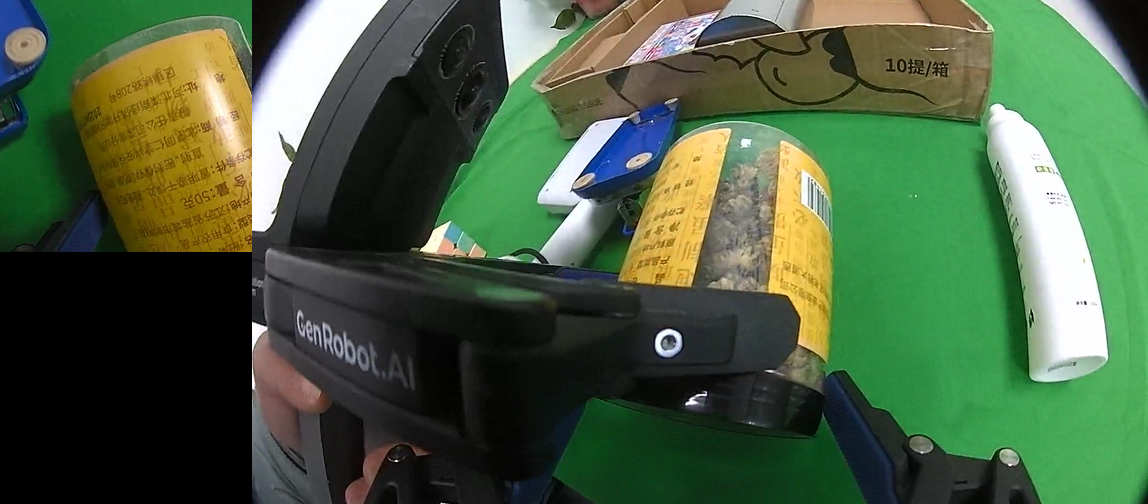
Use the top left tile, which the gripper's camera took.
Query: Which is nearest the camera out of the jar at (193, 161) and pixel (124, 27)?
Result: The jar at (193, 161).
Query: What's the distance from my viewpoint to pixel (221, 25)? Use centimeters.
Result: 9.5 cm.
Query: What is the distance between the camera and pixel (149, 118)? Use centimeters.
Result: 9.1 cm.
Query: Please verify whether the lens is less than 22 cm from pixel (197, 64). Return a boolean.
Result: True
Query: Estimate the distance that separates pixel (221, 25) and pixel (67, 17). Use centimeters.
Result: 11.1 cm.
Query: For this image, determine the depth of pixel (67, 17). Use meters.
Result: 0.172 m.
